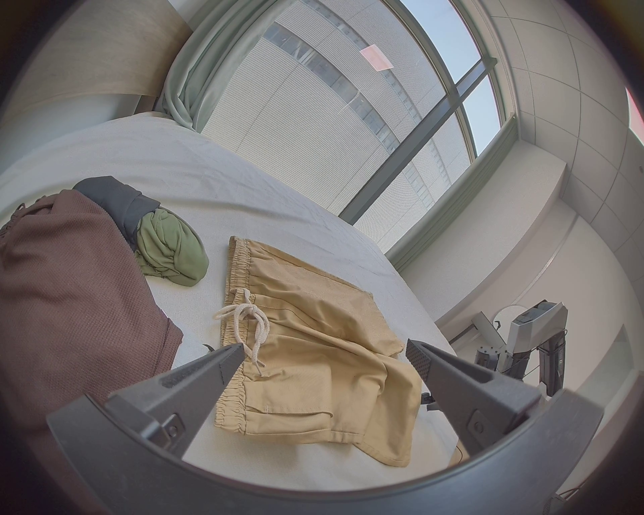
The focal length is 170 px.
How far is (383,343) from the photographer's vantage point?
37.5 cm

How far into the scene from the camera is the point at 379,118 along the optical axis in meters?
1.07

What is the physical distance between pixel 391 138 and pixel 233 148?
48.36 inches

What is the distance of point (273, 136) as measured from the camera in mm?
965

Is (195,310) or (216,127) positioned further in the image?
(216,127)

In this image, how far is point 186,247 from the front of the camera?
0.21 m

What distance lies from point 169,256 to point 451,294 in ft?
7.31

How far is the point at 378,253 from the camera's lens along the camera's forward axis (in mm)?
1380

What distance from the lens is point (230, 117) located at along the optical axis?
78.7cm

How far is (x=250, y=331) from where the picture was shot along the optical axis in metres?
0.21

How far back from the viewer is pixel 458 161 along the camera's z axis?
55.39 inches

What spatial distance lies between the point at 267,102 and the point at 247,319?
1.20 m

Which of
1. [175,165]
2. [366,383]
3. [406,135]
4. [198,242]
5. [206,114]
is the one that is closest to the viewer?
[198,242]

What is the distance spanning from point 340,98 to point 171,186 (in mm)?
1197

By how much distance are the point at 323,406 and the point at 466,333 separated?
8.312ft

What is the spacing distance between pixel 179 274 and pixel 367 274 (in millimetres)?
703

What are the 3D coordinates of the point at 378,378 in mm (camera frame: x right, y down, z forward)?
(107, 226, 273)

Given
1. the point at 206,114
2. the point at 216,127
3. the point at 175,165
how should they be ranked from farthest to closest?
the point at 216,127, the point at 206,114, the point at 175,165

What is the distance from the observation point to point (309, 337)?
0.25 meters

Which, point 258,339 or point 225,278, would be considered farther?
point 225,278

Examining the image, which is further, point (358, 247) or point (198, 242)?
point (358, 247)

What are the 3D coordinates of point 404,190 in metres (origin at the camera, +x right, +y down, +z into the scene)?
(0.792, -0.630, 1.483)

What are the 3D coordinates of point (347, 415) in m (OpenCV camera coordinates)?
(0.039, 0.236, 0.201)
